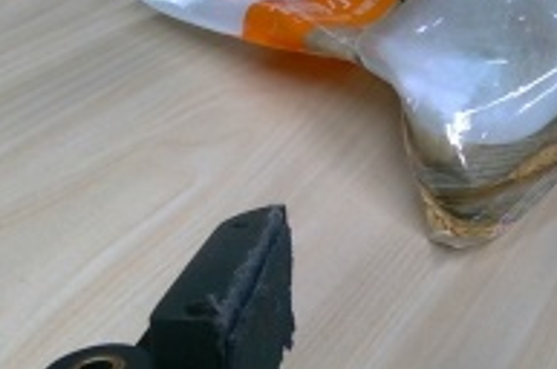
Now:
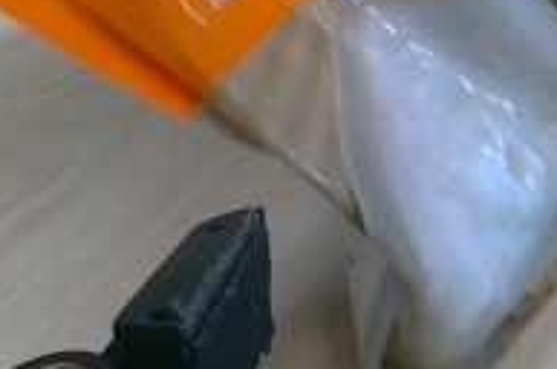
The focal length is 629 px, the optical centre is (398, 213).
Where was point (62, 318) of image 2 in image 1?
hidden
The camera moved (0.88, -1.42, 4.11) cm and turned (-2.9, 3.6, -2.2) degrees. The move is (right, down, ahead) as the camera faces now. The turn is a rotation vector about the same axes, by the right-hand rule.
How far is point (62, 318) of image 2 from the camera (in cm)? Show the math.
Match in image 1: hidden, so can't triangulate
Depth by eye ≈ 14.9 cm
